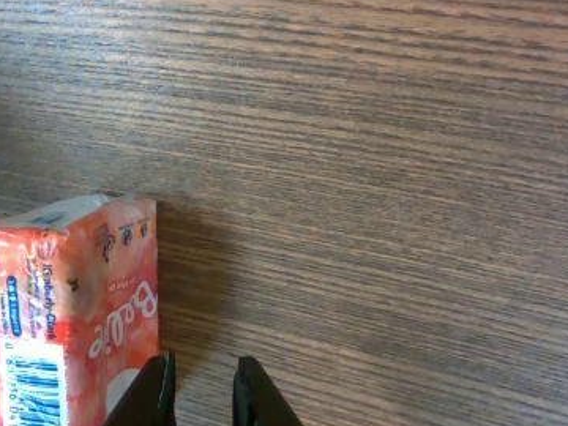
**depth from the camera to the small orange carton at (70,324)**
4.3 inches

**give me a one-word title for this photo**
package

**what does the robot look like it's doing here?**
it seems to be reaching toward the surface, maybe to pick something up.

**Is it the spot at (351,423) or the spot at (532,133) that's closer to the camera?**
The spot at (532,133)

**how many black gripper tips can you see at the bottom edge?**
there are two black gripper tips.

